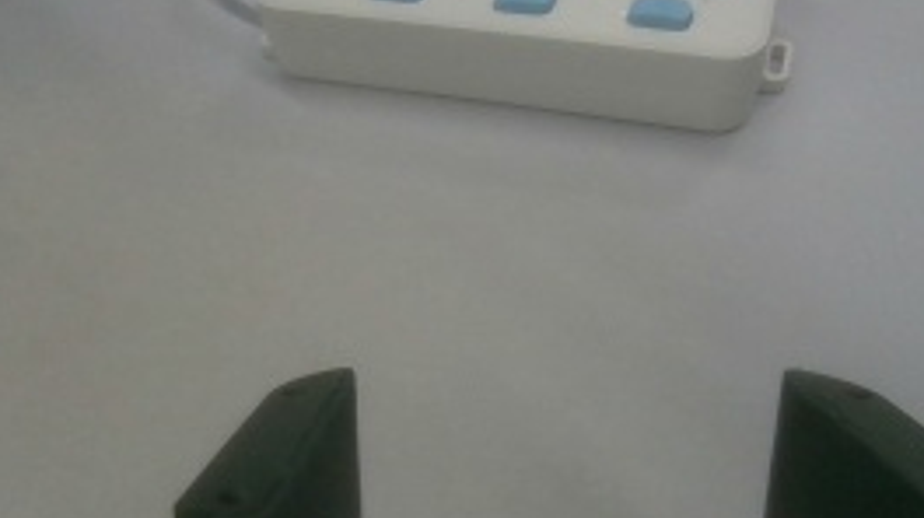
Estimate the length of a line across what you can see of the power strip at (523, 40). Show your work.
Real size ~ 16.5 cm
Opposite edges: (267, 40), (778, 40)
Size in pixels = 778 - 267 = 511 px
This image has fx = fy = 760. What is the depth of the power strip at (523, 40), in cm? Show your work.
Distance from the camera = focal length * real size / size in pixels = 760 * 16.5 / 511 = 24.5 cm
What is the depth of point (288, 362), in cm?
20.7
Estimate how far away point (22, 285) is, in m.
0.23
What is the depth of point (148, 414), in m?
0.20
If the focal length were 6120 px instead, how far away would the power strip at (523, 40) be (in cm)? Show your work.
Distance from the camera = focal length * real size / size in pixels = 6120 * 16.5 / 511 = 197.6 cm
